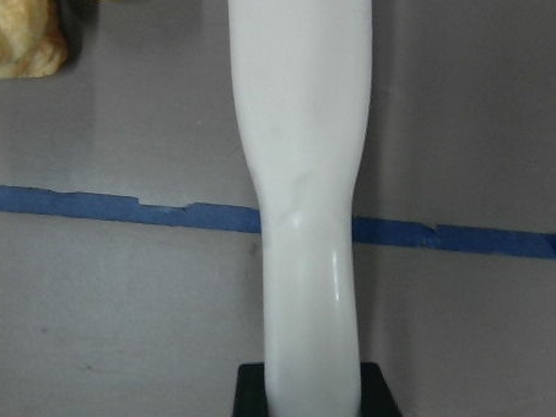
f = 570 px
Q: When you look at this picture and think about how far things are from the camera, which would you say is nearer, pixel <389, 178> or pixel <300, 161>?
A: Pixel <300, 161>
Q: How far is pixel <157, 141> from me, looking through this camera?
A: 220 mm
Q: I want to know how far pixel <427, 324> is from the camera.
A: 228 mm
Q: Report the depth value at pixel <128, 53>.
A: 218 mm
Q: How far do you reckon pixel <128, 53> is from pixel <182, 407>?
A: 141 mm
